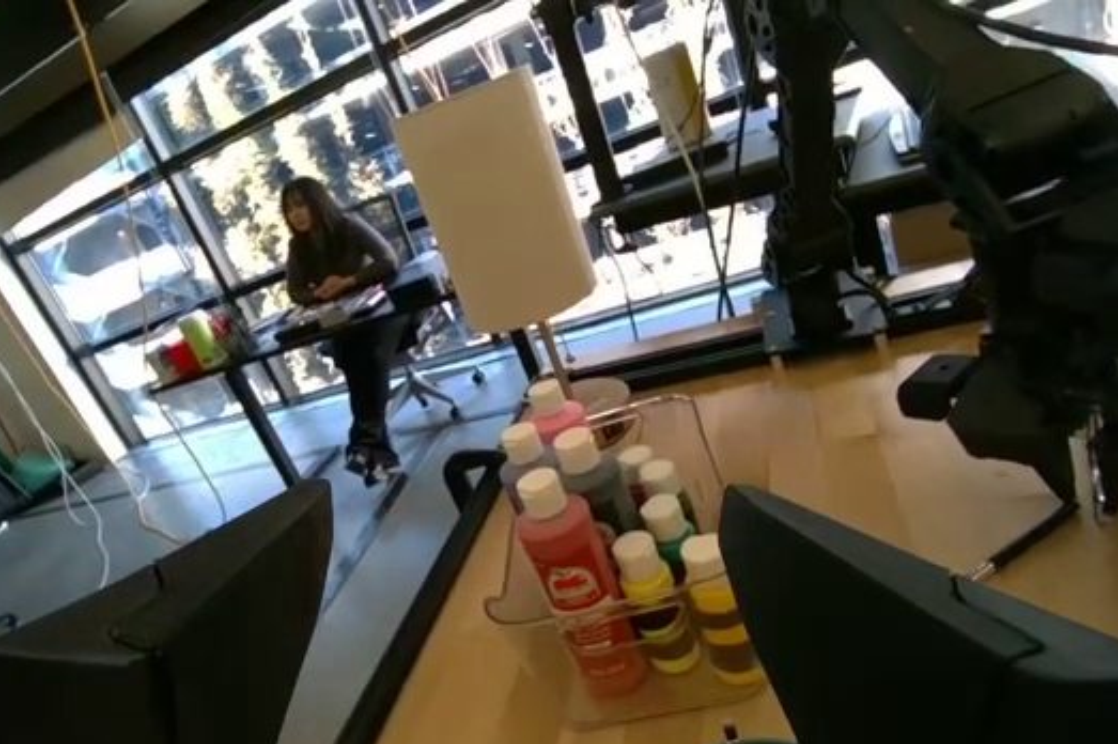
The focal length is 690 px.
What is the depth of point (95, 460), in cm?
469.3
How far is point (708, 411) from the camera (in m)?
0.774
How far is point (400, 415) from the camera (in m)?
3.686
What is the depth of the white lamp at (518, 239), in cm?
72.6
